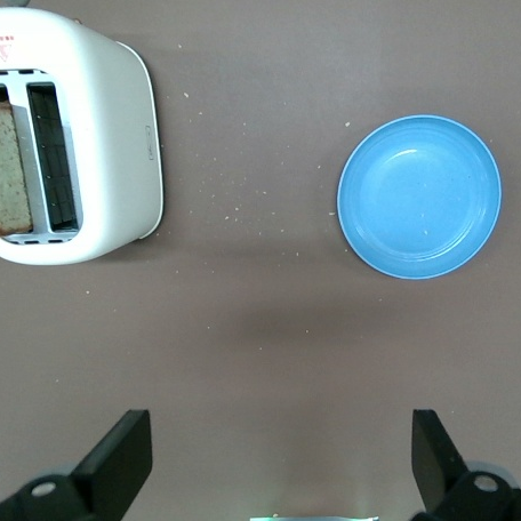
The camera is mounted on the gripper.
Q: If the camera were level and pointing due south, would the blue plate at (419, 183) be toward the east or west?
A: West.
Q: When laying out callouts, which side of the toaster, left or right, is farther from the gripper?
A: Left.
